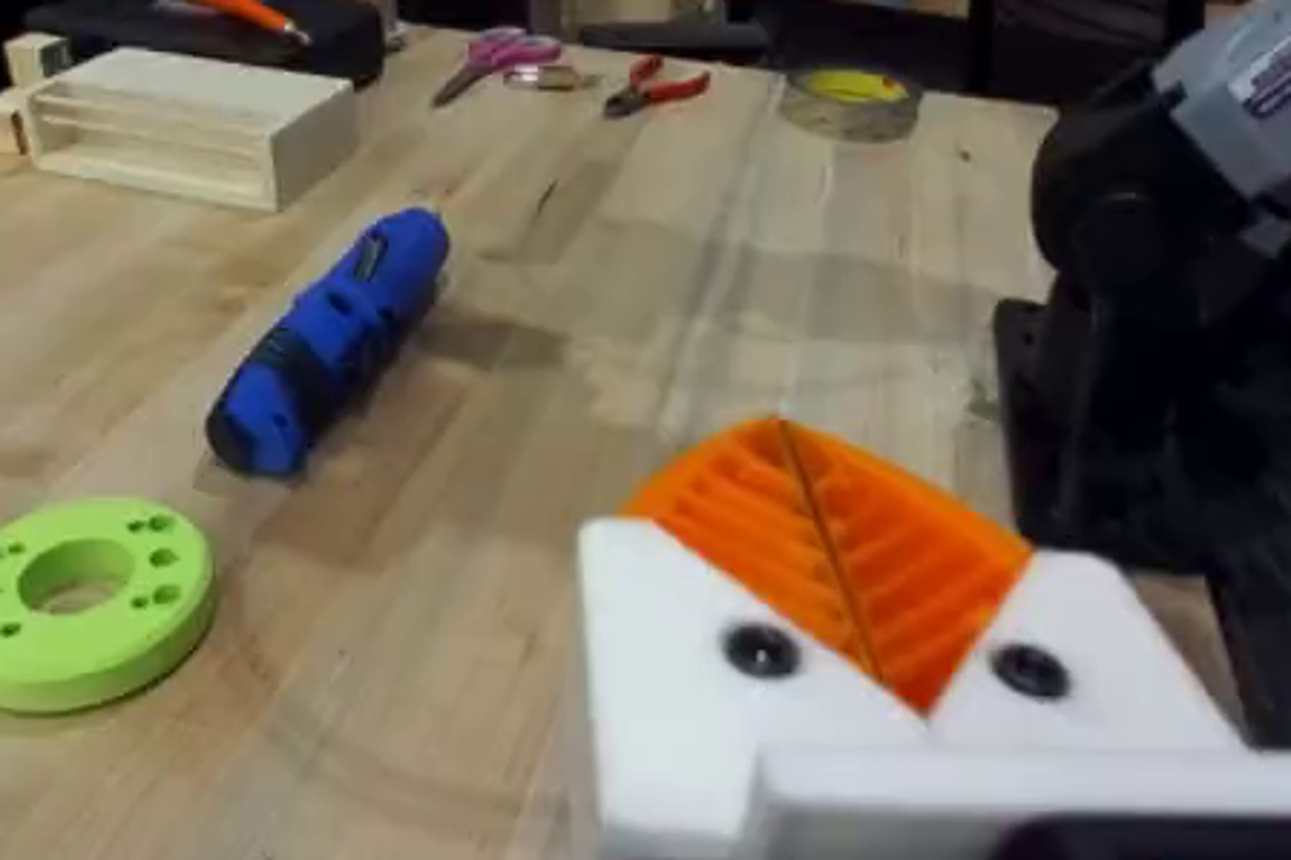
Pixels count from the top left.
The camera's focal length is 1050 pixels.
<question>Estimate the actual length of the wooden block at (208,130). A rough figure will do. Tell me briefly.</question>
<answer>The real-world length of the wooden block at (208,130) comes to approximately 8 inches.</answer>
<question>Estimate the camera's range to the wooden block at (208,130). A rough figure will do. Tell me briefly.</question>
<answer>The depth of the wooden block at (208,130) is 26 inches.</answer>
